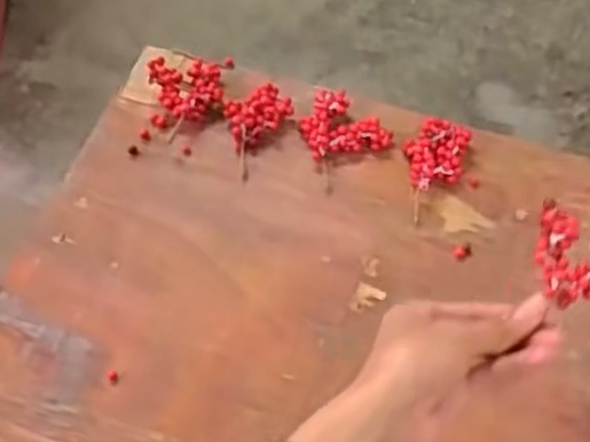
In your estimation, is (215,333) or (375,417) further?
(215,333)

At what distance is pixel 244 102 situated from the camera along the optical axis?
0.640 m

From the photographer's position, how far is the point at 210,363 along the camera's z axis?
549 millimetres

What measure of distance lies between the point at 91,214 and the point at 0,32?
85.4 centimetres

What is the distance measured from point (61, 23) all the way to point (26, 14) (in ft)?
0.202

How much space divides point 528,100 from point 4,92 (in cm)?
86.3

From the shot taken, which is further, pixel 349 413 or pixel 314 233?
pixel 314 233

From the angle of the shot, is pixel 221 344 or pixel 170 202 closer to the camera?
pixel 221 344

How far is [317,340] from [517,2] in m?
0.986

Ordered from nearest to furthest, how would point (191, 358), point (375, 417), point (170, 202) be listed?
point (375, 417), point (191, 358), point (170, 202)

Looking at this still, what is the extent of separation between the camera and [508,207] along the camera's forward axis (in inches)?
23.46

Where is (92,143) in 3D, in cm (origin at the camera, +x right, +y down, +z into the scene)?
(-16.8, -6.4, 65.0)

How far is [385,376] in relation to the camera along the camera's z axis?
0.388 m

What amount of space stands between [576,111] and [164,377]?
0.920 m

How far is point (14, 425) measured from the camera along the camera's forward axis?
540mm

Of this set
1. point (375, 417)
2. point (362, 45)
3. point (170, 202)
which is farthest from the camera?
point (362, 45)

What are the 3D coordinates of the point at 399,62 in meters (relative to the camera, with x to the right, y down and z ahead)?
(0.176, -0.268, 1.300)

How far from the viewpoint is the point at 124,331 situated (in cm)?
56.6

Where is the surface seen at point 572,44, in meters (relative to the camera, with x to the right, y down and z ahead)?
(0.471, -0.301, 1.295)

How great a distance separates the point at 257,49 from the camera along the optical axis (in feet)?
4.405

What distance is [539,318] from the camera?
0.440 m

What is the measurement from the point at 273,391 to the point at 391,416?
173 mm

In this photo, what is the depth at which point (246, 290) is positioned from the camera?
572 mm
